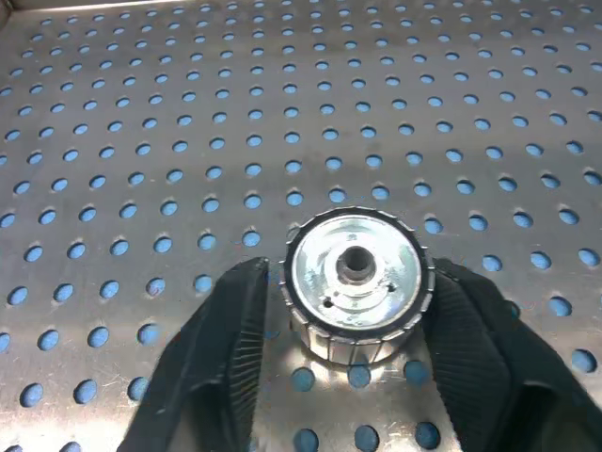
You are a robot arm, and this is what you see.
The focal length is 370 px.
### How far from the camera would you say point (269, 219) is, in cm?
13.6 centimetres

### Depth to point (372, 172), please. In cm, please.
14.5 centimetres

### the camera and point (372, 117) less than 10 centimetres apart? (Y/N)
N

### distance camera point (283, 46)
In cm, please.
19.4 centimetres

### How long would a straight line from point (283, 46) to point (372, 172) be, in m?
0.095 metres

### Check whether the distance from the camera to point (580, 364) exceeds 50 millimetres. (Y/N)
Y

